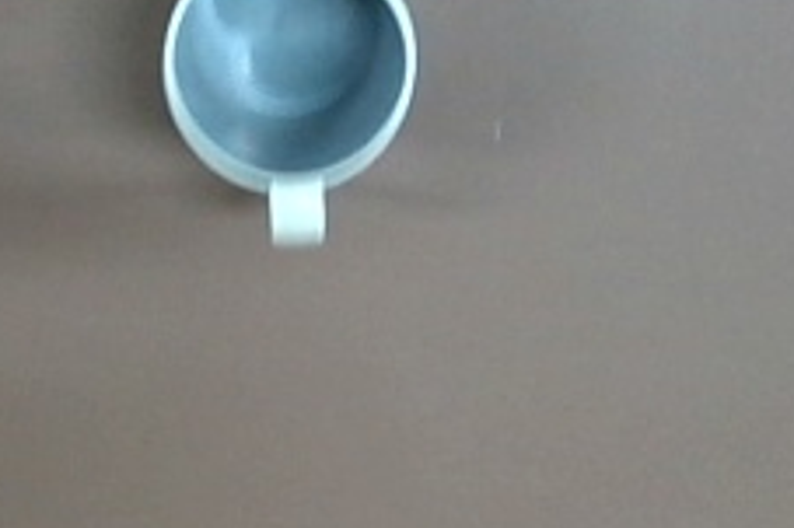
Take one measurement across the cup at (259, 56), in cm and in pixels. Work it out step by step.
True size: about 9.1 cm
Endpoints: (179, 2), (387, 143)
Size in pixels = sqrt((387 - 179)^2 + (143 - 2)^2) = 251 px
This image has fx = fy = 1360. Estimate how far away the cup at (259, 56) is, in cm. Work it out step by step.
Distance from the camera = focal length * true size / size in pixels = 1360 * 9.1 / 251 = 49.3 cm
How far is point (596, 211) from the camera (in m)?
0.543
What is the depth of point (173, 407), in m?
0.570
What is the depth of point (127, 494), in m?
0.580
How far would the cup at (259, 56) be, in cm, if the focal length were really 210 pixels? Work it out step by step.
Distance from the camera = focal length * true size / size in pixels = 210 * 9.1 / 251 = 7.6 cm
